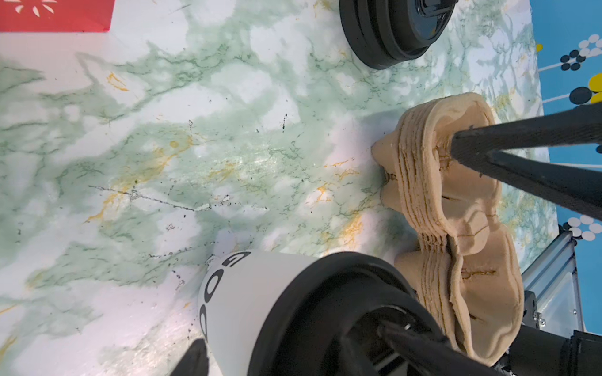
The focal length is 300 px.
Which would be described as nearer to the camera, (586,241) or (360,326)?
(360,326)

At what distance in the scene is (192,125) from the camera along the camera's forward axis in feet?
0.62

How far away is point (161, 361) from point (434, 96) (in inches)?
14.12

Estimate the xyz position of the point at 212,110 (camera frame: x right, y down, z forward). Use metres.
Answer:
(-0.061, -0.050, 0.198)

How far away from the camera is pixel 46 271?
0.14m

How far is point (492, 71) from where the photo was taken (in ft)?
1.48

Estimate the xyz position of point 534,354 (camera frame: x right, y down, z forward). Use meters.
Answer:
(0.280, 0.190, 0.396)

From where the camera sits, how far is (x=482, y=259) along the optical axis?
1.009 ft

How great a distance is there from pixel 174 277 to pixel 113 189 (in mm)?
63

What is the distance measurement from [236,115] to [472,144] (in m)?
0.14

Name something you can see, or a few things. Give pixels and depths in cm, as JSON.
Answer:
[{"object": "black lid", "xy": [287, 301], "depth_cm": 10.7}]

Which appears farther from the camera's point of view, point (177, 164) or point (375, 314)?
point (177, 164)

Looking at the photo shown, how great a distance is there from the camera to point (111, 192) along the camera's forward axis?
0.16 meters

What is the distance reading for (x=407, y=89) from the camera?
32.8 cm

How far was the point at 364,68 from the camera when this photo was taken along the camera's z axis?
0.29 m

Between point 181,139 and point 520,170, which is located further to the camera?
point 181,139

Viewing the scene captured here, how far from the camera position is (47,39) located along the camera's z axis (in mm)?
142

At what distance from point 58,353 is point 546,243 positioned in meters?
0.68
